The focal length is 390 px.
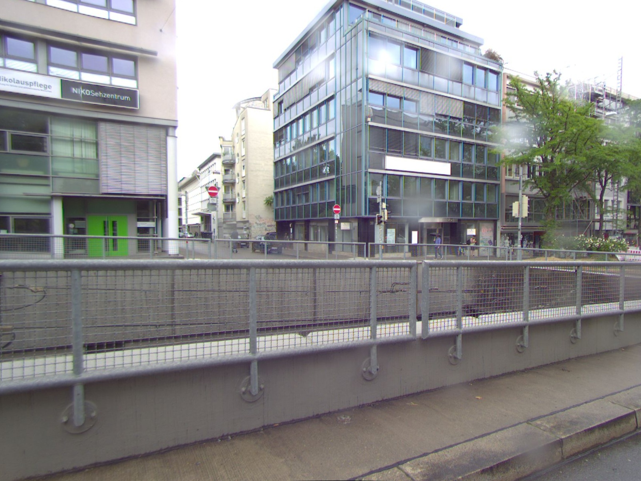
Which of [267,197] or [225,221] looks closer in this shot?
[267,197]

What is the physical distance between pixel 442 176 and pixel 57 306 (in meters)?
27.4

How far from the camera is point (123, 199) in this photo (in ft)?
71.8

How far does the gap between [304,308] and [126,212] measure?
14.6 m

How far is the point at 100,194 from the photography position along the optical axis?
20856 mm

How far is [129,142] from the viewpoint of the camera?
2057 centimetres

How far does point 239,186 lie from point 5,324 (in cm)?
4892

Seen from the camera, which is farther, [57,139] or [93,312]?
[57,139]

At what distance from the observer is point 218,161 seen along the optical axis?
7255 centimetres

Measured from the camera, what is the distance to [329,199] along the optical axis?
85.8 feet

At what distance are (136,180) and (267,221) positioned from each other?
112 ft

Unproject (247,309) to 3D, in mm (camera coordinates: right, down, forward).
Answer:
(-2005, 1836, 11016)

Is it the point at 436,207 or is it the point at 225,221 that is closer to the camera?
the point at 436,207

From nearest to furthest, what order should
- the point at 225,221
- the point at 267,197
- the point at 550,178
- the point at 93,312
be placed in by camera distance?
the point at 93,312 < the point at 550,178 < the point at 267,197 < the point at 225,221

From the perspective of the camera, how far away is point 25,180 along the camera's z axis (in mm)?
18813

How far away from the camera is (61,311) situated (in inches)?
356

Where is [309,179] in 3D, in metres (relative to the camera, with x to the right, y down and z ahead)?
(-0.94, -5.10, 34.33)

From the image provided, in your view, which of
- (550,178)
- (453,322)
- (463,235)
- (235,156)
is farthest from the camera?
(235,156)

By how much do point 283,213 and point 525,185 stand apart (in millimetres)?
23638

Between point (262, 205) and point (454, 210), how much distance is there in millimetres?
29890

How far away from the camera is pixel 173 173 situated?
21.2m

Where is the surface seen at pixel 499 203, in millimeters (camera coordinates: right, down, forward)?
(16010, -3166, 34465)

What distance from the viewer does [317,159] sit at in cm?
3332
